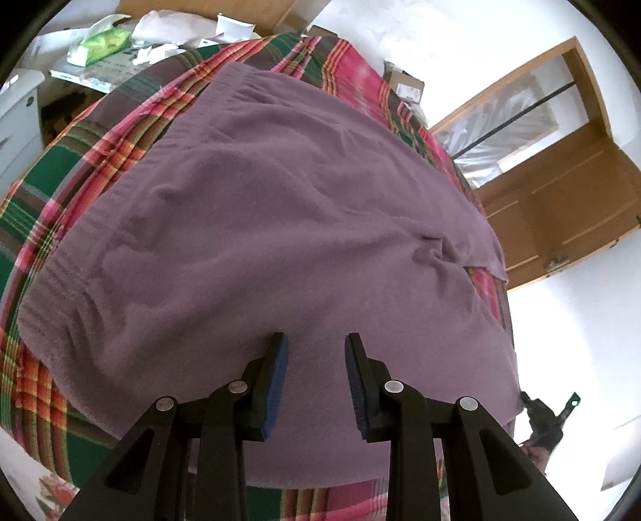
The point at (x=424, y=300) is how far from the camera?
20.5 centimeters
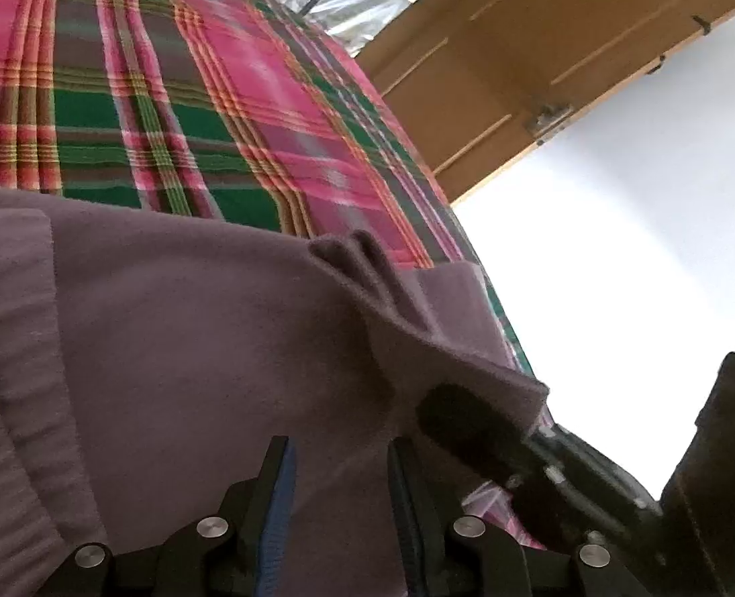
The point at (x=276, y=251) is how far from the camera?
17.1 centimeters
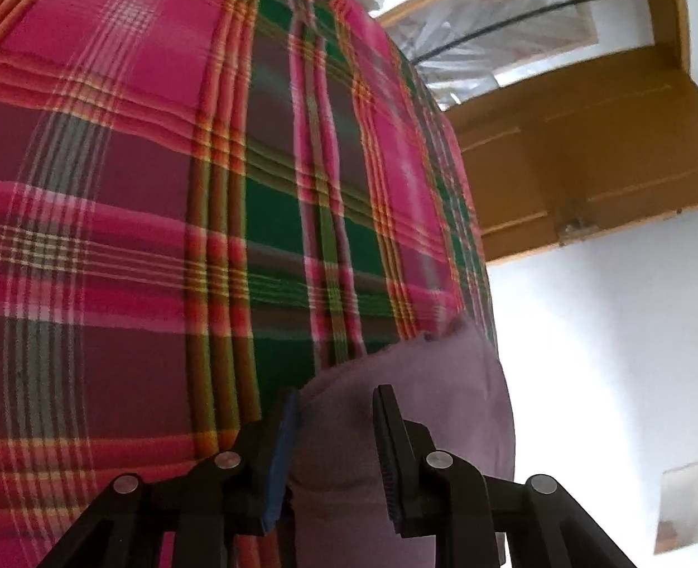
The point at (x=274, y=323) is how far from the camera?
15.5 centimeters
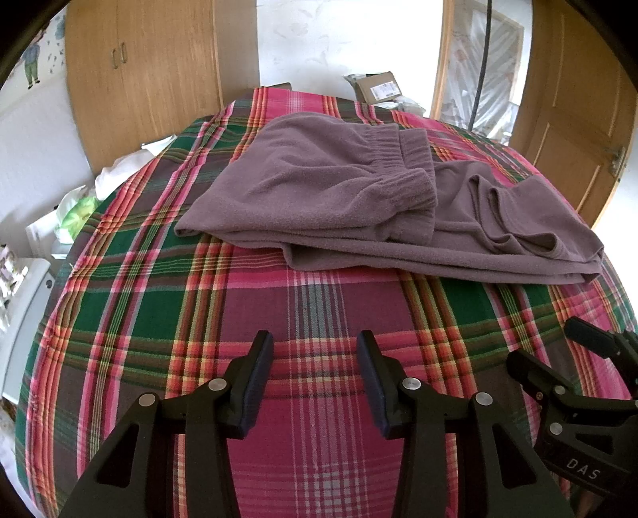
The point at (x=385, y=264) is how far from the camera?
15.2 centimeters
